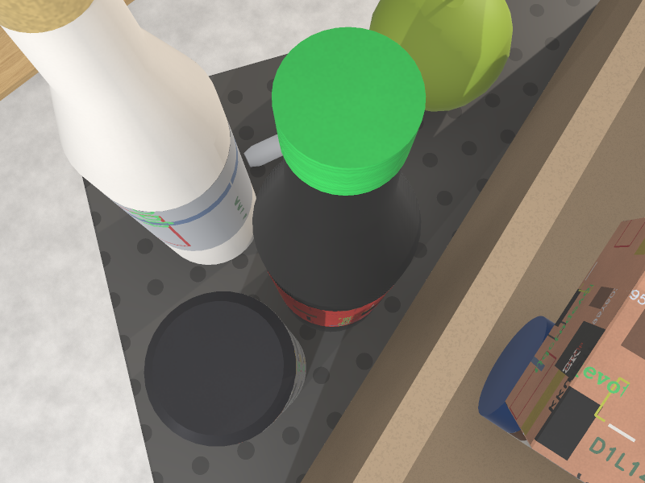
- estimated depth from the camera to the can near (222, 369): 7.6 in
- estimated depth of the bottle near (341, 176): 4.4 in
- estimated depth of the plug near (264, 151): 13.4 in
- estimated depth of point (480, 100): 14.2 in
